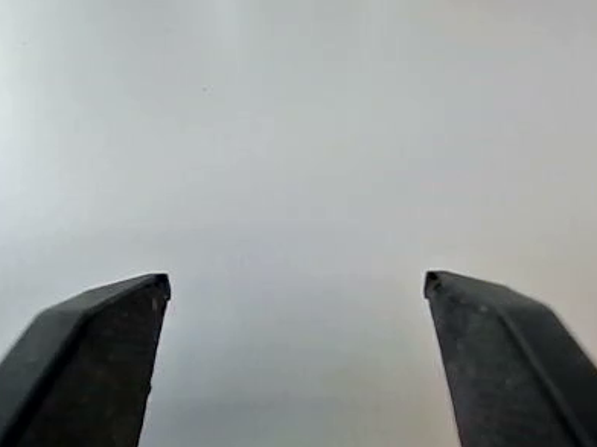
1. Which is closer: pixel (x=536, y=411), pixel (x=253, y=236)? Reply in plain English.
Between pixel (x=536, y=411) and pixel (x=253, y=236), the one more in the foreground is pixel (x=536, y=411).
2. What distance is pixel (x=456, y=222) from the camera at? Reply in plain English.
The photo places pixel (x=456, y=222) at a depth of 0.155 metres.
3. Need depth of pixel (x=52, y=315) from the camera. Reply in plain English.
From the look of it, pixel (x=52, y=315) is 0.073 metres from the camera.
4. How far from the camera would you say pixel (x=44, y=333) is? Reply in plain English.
The distance between the lens and pixel (x=44, y=333) is 0.070 metres.
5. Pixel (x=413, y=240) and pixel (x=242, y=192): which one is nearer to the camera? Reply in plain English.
Weighing pixel (x=413, y=240) against pixel (x=242, y=192) for camera distance, the nearer is pixel (x=413, y=240).
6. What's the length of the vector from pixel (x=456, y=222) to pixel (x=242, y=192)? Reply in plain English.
Between pixel (x=456, y=222) and pixel (x=242, y=192), the distance is 0.079 metres.
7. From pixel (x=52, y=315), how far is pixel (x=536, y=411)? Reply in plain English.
A straight line from pixel (x=52, y=315) to pixel (x=536, y=411) would be 0.072 metres long.
